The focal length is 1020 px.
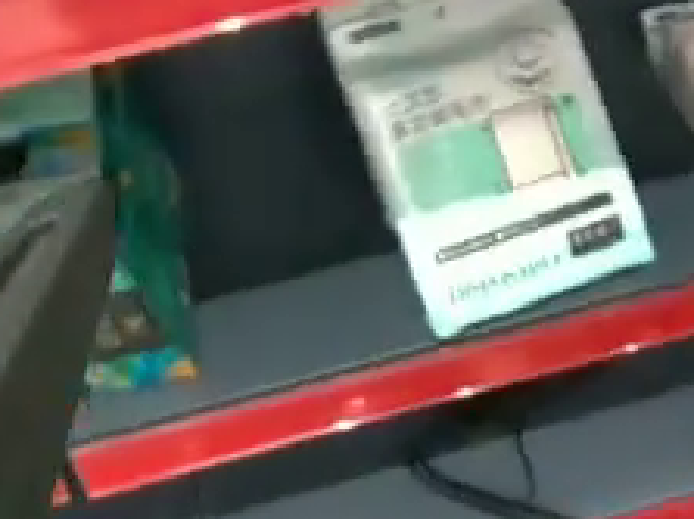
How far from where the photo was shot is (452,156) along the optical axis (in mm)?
723

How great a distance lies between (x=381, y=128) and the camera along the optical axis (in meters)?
0.72

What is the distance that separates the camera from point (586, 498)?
1.04 metres

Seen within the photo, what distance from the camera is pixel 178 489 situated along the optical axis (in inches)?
42.36

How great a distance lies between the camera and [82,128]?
0.64 m

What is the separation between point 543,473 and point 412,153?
475 mm

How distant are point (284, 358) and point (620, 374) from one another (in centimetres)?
49.3

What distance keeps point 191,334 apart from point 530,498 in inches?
18.20

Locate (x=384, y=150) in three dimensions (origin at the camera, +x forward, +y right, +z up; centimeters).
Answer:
(72.2, 3.0, 7.7)

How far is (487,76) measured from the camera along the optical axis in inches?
28.63

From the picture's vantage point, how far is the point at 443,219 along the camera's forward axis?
72.0 centimetres

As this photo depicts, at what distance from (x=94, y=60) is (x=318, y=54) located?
1.384 ft

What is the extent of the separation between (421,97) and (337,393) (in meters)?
0.22

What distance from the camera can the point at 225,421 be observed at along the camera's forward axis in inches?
28.71

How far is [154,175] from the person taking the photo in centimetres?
74.9

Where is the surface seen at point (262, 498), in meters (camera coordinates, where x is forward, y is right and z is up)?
(1.060, -0.082, -0.249)

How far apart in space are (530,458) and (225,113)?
0.49m

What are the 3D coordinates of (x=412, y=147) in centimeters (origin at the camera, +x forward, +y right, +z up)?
(72.2, 5.0, 7.9)
